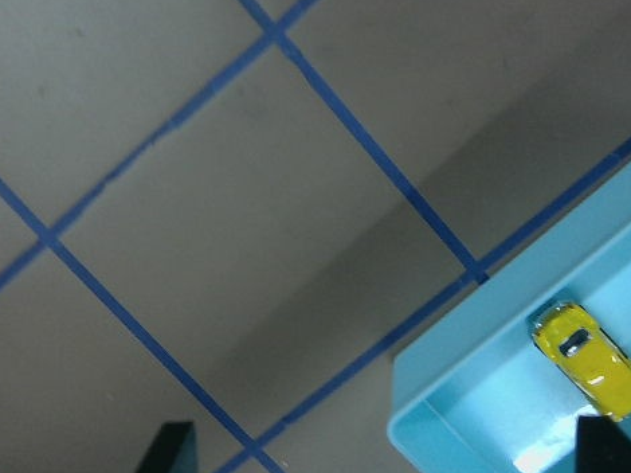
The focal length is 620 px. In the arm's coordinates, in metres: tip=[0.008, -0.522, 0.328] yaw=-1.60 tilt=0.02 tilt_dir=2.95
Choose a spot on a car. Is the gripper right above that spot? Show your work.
Car: pixel (567, 333)
Where the gripper would land: (353, 223)
Offset right in the picture ≈ 0.159 m
Offset up in the picture ≈ -0.084 m
Picture right, in the arm's axes = (cos(yaw), sin(yaw)) = (cos(-1.60), sin(-1.60)) = (-0.029, -1.000)
Picture up, in the arm's axes = (-sin(yaw), cos(yaw)) = (1.000, -0.029)
Move = offset right × picture right + offset up × picture up = 0.159 × (-0.029, -1.000) + (-0.084) × (1.000, -0.029) = (-0.089, -0.157) m
Target = tip + move = (0.008, -0.522) + (-0.089, -0.157) = (-0.081, -0.679) m
Distance to move = √((-0.089)² + (-0.157)²) = 0.180 m
Lined up (within 0.02 m)? 0.180 ≥ 0.02, so no
